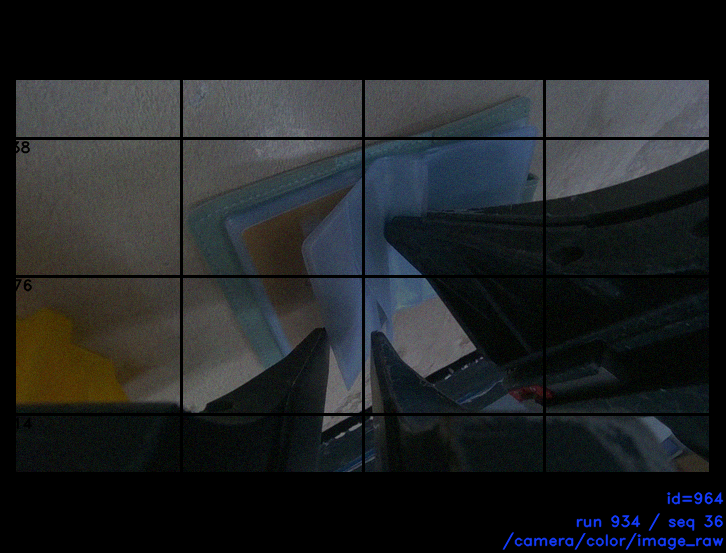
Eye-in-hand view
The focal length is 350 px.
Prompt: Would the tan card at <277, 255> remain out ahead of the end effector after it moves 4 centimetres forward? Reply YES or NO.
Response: NO

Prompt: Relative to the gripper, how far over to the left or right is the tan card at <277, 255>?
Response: Roughly 3.0 centimetres to the left for the tan card at <277, 255>.

